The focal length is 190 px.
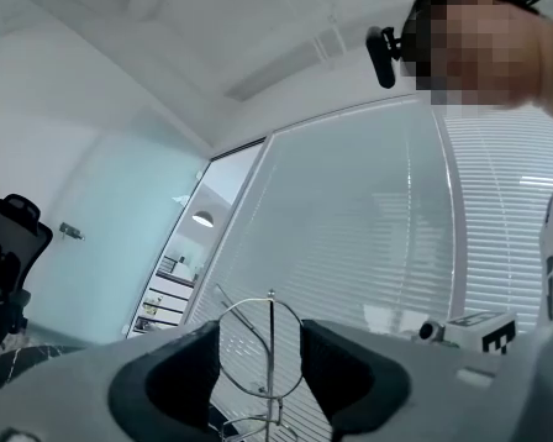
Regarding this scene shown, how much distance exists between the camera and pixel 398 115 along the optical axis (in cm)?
88.0

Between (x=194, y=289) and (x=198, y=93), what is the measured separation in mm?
2636

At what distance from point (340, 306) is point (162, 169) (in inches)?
84.40

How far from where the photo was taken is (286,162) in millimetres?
1217

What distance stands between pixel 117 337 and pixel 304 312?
7.060 feet

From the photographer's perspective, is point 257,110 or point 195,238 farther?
point 195,238

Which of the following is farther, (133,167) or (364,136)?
(133,167)

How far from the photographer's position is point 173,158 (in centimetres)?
194.9

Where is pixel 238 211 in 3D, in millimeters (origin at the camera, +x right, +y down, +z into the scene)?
(-251, -64, 1232)

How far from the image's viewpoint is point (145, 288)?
1.665 m

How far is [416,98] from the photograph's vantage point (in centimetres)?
86.5

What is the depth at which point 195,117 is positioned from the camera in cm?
225.0

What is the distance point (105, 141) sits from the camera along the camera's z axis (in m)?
1.375

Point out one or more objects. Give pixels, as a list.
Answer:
- glasses (270, 353)

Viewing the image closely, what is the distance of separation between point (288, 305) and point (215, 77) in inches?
129.09

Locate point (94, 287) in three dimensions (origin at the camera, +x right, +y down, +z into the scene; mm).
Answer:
(-1759, 612, 1268)

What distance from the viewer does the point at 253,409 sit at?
1.620 ft

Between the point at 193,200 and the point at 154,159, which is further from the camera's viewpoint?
the point at 193,200
